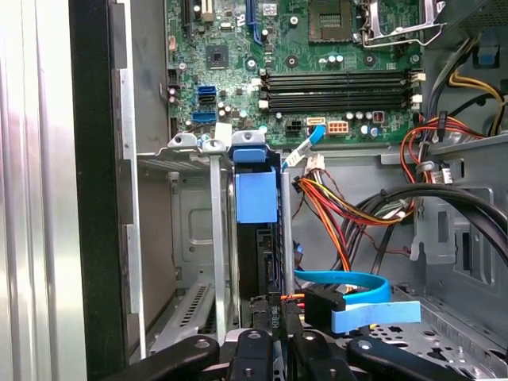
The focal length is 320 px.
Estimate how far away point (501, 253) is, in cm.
19.1
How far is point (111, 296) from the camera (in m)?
0.150
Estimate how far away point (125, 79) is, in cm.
15.5
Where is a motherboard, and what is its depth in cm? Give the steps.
Position in the image: (279, 67)
Opposite edges: (168, 74), (418, 74)
Apparent size = 418 − 168 = 250 px
True size ≈ 23.5 cm
Depth = focal length × true size ÷ apparent size = 320 × 23.5 ÷ 250 = 30.1 cm
